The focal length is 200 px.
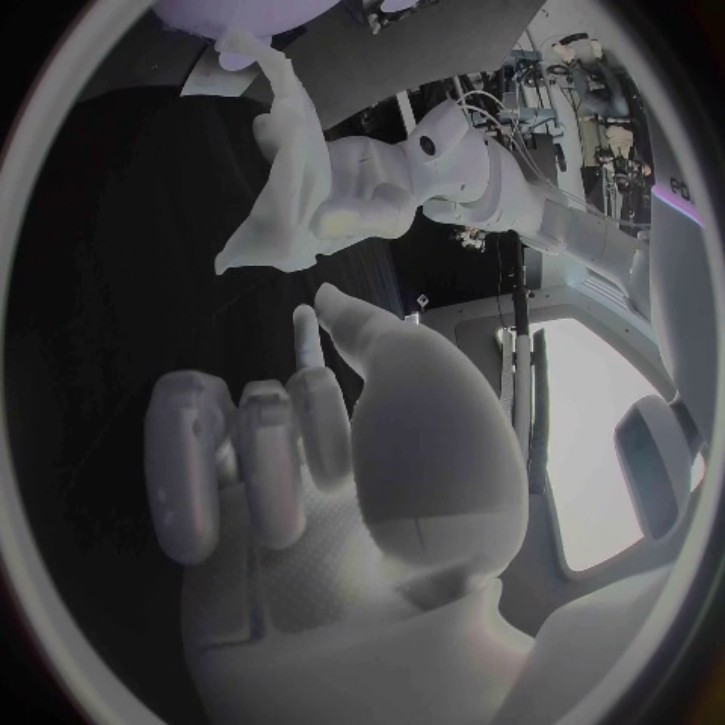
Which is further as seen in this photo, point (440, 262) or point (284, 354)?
point (440, 262)

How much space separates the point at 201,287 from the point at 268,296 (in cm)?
27.6

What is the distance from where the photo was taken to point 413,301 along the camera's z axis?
305.5 centimetres

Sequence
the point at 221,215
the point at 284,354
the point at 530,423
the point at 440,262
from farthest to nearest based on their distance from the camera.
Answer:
the point at 440,262, the point at 284,354, the point at 221,215, the point at 530,423

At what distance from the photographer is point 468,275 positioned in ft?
8.138

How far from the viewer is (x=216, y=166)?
1.530 ft

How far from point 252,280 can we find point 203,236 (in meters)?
0.220

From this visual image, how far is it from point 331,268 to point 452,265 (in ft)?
6.838

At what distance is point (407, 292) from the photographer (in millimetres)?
3014

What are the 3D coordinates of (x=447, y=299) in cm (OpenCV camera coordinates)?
(134.4, -72.8, 279.3)

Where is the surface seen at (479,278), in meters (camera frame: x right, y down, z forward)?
(1.681, -0.908, 2.420)

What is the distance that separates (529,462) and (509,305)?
247.1 centimetres

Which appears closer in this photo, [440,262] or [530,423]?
[530,423]

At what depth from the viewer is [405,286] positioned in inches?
117.06

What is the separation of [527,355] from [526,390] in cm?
8.7

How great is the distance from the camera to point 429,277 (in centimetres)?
275.3

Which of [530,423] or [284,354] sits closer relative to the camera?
[530,423]

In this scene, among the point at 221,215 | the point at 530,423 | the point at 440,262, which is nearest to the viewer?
the point at 530,423

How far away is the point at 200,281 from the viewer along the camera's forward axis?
0.463m

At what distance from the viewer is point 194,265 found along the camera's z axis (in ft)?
1.449

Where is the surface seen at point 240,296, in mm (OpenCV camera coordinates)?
(-386, -173, 604)

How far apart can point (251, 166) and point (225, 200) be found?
0.648ft

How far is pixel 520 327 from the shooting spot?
0.489m
